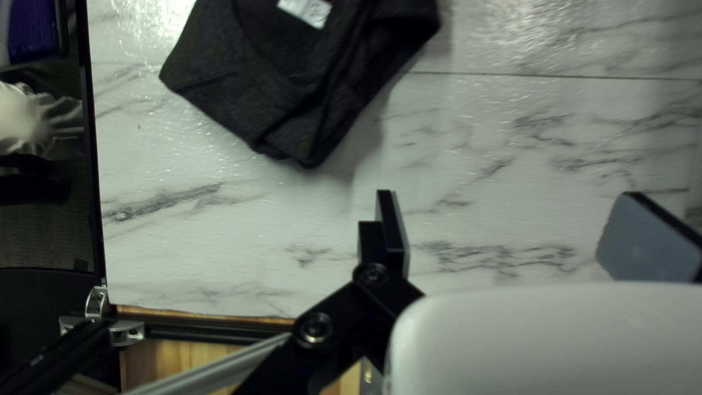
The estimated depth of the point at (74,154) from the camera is 0.85 metres.
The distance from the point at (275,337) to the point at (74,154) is 0.73 metres.
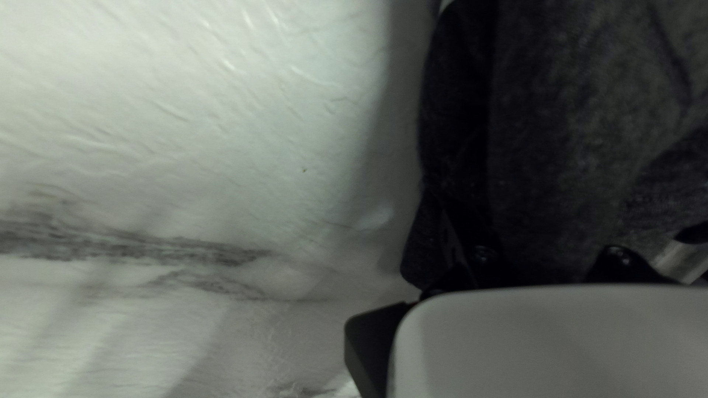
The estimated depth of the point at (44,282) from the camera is 0.11 metres.
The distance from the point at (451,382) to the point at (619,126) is 0.07 metres.
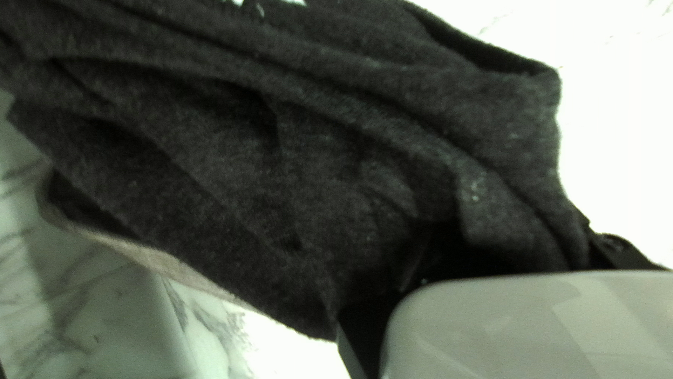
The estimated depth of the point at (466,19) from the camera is 0.40 metres.
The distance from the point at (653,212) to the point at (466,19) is 0.27 metres.
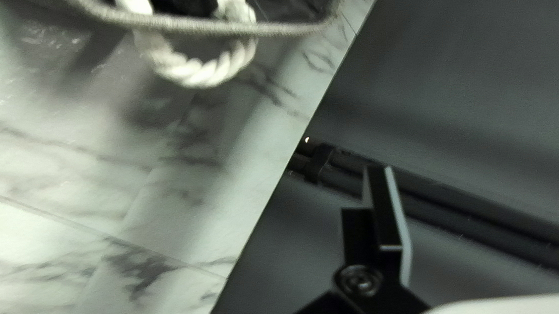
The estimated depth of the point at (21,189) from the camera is 0.37 metres.
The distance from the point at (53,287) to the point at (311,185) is 0.28 metres.
